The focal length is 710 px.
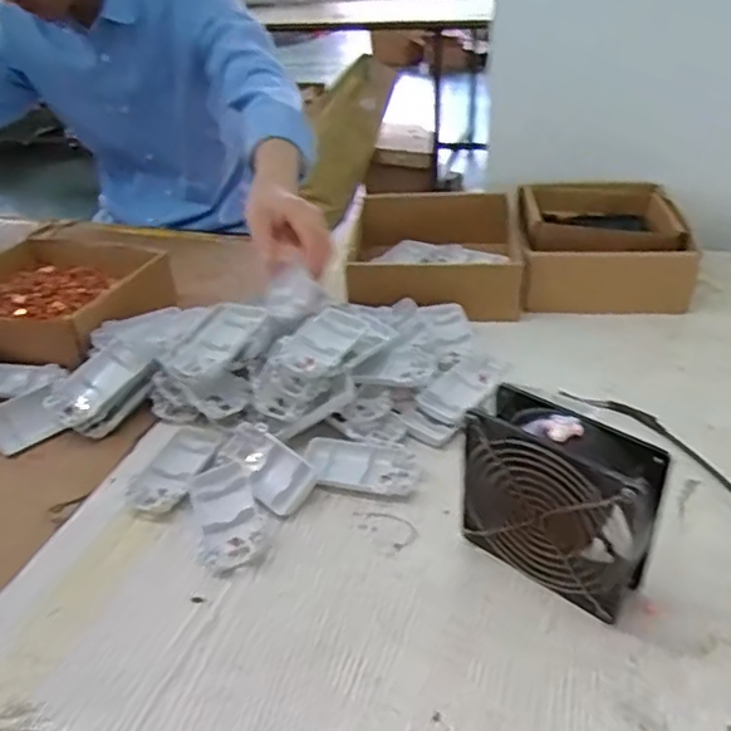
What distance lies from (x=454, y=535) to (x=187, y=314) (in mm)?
344

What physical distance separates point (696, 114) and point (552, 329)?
62.3 centimetres

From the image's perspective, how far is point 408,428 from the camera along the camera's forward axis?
0.606 meters

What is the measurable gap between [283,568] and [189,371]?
0.646 ft

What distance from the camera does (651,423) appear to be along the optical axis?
0.604 meters

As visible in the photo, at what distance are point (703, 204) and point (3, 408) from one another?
1072 millimetres

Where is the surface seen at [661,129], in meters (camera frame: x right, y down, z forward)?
(0.473, -0.376, 1.129)

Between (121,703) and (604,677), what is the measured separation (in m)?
0.289

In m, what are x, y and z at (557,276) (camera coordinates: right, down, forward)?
(0.202, -0.093, 0.744)

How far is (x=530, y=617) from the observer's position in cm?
45.8

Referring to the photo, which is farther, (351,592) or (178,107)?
(178,107)

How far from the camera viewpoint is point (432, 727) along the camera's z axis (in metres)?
0.404

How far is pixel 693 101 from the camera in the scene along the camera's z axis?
1105 mm

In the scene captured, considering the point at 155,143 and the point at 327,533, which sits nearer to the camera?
the point at 327,533

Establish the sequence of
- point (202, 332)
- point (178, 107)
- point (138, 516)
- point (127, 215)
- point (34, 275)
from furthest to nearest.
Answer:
point (127, 215), point (178, 107), point (34, 275), point (202, 332), point (138, 516)

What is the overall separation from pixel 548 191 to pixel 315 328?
0.413 m

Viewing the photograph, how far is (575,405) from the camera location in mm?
614

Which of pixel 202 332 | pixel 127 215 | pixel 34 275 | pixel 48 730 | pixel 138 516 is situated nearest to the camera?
pixel 48 730

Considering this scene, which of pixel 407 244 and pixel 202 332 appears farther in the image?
pixel 407 244

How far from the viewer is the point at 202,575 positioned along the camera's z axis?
1.636ft

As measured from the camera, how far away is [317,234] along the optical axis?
27.65 inches

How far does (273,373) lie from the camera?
0.612 metres

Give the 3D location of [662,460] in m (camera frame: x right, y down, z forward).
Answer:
(0.172, 0.055, 0.409)
